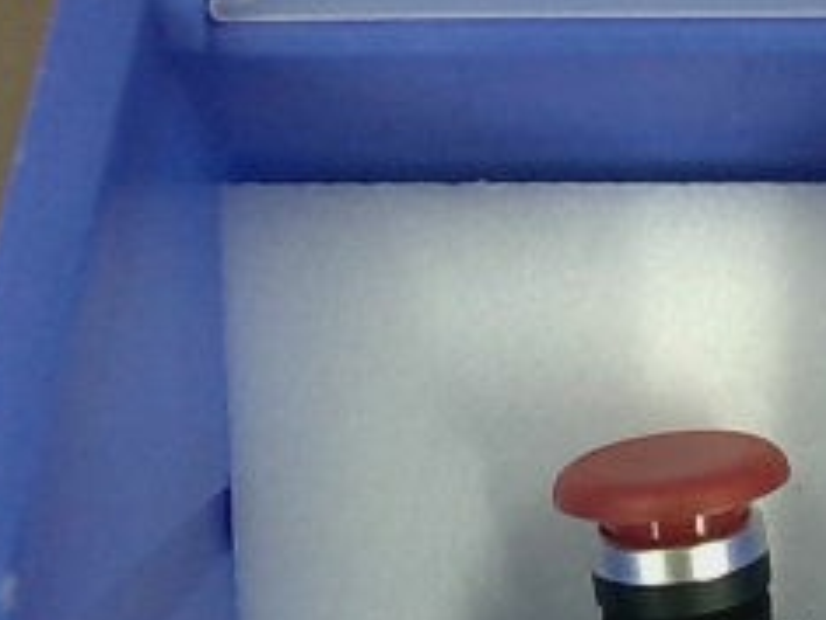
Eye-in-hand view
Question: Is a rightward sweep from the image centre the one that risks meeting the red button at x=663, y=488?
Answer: Yes

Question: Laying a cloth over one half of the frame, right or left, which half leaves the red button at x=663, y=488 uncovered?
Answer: Left

